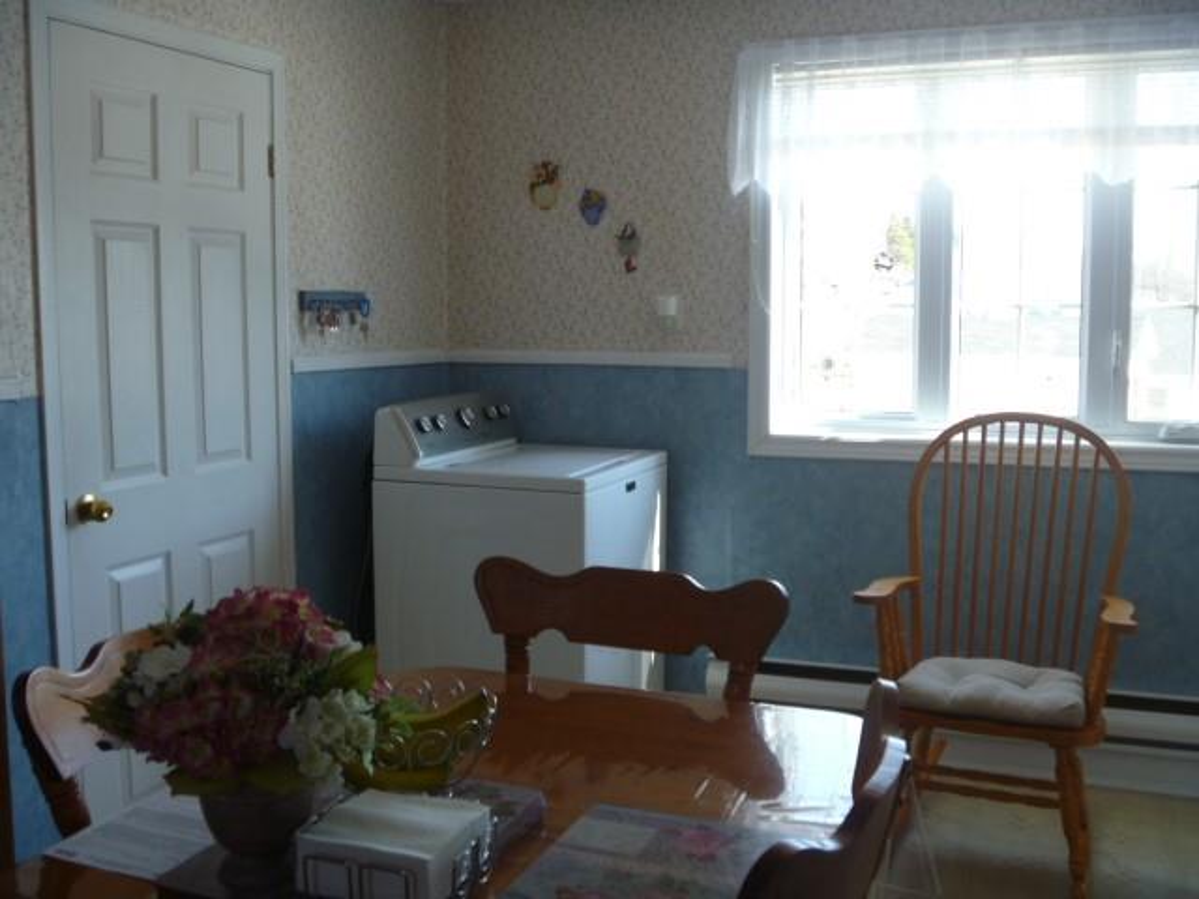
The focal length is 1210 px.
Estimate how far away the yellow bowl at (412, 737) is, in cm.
158.5
